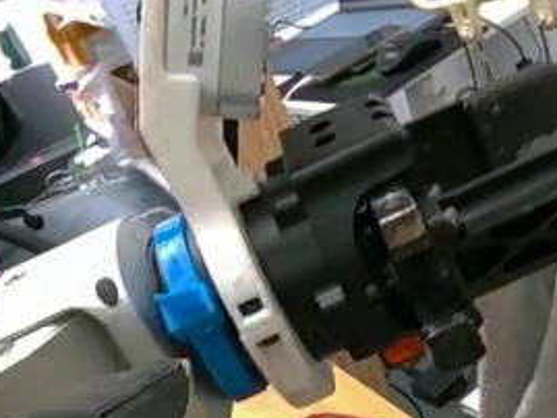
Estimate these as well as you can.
(1) What's the depth to the spot at pixel x=543, y=348, in inches? Format: JSON
Solution: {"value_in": 11.4}
(2) Estimate the real-world distance between the spot at pixel x=295, y=257 and the spot at pixel x=435, y=309. Answer in inches. Format: JSON
Solution: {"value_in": 1.4}
(3) Looking at this photo, what's the depth of the spot at pixel x=81, y=367, in inches? Format: JSON
Solution: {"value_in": 7.9}
(4) From the viewpoint of this shot, is the spot at pixel x=435, y=309 under 4 inches away? Format: JSON
Solution: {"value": false}
(5) Along the viewing direction, how far away is the spot at pixel x=402, y=278, in inches? Format: JSON
Solution: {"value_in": 7.3}
(6) Tell me the distance between the camera and the spot at pixel x=518, y=257. Answer in inches. Format: JSON
Solution: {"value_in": 7.4}
